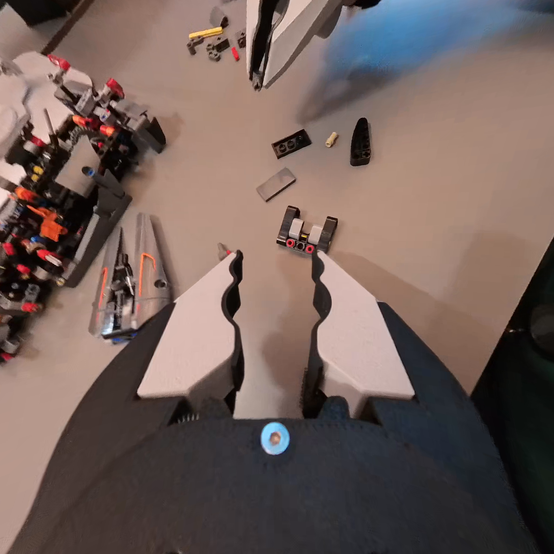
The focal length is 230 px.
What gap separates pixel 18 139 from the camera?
0.696 ft

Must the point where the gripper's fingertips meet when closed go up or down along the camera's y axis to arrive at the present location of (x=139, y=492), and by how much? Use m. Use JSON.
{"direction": "down", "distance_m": 0.054}

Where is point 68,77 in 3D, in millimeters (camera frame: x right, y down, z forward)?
(-257, -246, 286)

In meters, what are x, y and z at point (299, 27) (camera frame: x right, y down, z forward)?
(0.013, -0.150, 0.140)

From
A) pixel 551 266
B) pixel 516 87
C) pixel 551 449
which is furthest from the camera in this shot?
pixel 516 87

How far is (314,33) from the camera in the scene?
145 mm

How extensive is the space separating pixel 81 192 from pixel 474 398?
12.73 inches

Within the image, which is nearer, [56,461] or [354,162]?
[56,461]

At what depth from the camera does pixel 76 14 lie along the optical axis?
319 mm

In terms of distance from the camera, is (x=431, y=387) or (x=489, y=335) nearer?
(x=431, y=387)

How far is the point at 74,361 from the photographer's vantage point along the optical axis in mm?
200

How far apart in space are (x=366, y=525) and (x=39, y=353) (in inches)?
11.21

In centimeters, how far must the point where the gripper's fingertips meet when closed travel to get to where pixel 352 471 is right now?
12.0

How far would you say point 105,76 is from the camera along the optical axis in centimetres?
27.9

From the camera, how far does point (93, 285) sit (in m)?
0.214

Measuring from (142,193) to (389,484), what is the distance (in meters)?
0.269

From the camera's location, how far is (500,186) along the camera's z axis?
168 mm

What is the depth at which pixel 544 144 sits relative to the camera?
0.169m

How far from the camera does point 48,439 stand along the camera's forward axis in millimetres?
188

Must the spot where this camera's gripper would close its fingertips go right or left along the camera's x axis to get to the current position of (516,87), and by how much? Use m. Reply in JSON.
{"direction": "right", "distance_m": 0.187}

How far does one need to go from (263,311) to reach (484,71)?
26.6 cm

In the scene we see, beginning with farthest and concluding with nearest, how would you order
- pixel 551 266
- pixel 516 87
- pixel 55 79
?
pixel 55 79, pixel 516 87, pixel 551 266

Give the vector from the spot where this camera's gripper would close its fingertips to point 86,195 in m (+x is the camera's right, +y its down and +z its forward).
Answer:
(-0.159, -0.053, 0.042)

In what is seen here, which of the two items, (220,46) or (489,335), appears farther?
(220,46)

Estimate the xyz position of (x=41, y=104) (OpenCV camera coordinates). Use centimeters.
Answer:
(-28.6, -21.0, 28.3)

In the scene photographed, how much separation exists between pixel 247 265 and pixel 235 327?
0.114 m

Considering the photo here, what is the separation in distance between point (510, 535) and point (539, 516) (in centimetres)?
16.6
